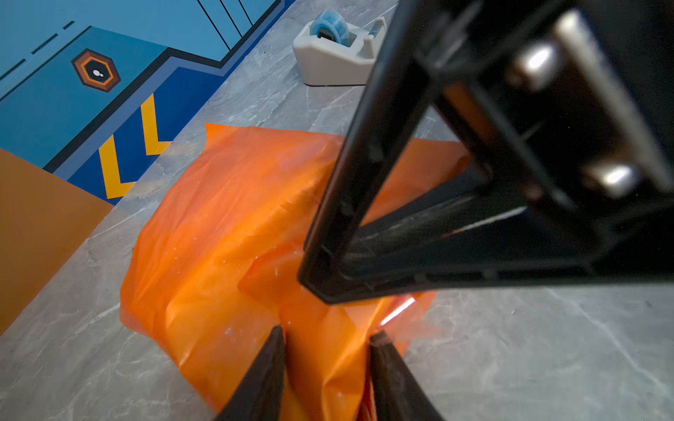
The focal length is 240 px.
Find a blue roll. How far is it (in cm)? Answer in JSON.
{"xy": [330, 24], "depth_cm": 26.4}
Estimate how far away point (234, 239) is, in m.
0.119
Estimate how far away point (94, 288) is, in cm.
27.5
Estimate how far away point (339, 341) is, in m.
0.082
